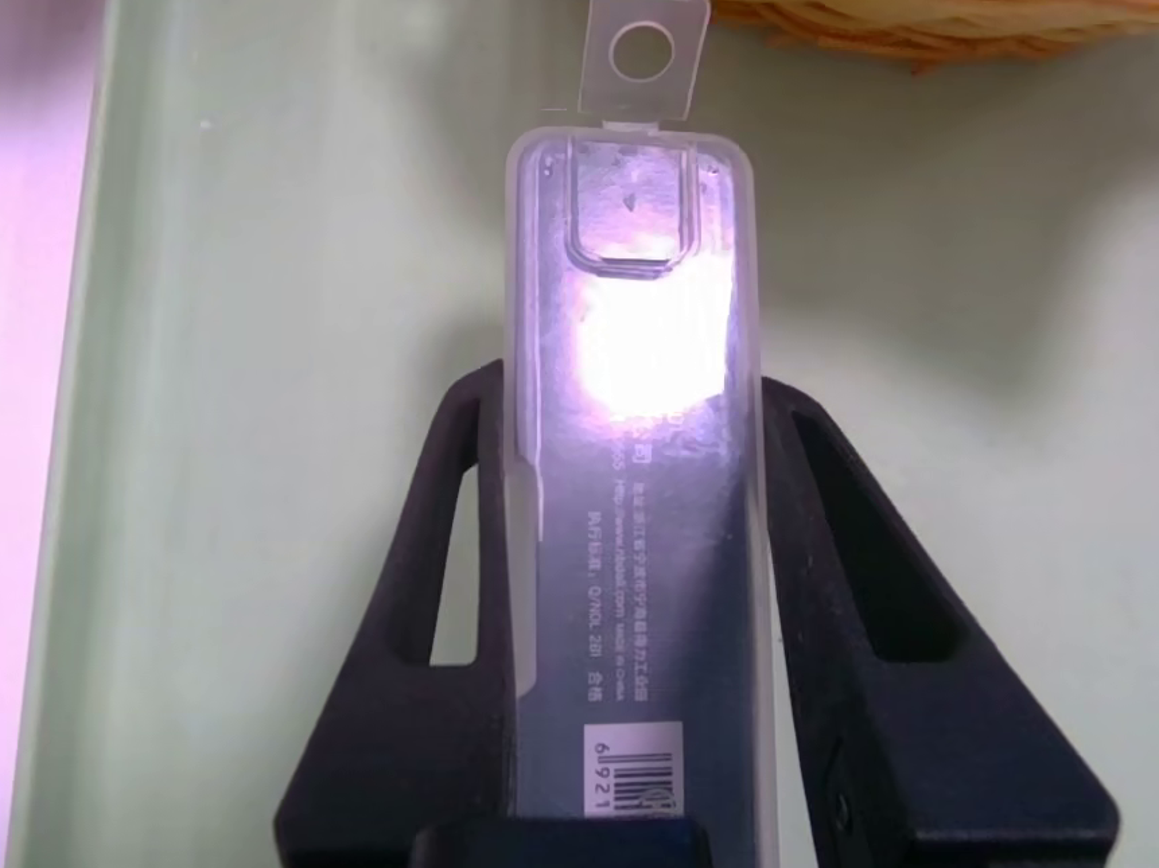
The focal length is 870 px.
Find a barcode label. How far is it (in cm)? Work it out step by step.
Position in the image: (631, 771)
Edges: (583, 769), (683, 769)
Size in the image = 683 - 583 = 100 px
Physical size ~ 1.4 cm
Depth = focal length * physical size / size in the image = 870 * 1.4 / 100 = 12.2 cm
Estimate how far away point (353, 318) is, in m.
0.170
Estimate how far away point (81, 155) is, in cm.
17.7
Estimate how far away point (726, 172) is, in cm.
13.4
